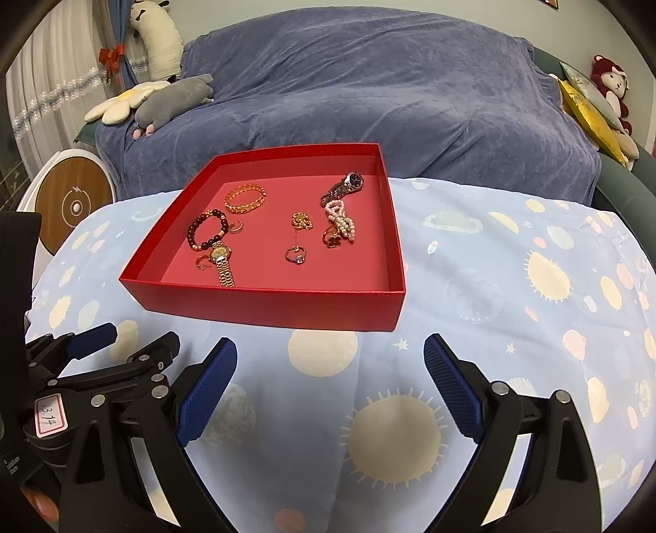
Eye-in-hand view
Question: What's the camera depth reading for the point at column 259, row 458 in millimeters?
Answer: 123

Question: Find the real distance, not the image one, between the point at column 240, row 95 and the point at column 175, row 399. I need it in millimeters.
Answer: 1244

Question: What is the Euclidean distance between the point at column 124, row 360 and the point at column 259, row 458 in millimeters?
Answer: 159

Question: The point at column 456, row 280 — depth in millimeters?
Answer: 202

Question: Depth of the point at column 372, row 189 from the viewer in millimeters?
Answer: 310

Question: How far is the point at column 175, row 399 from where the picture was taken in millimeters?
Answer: 64

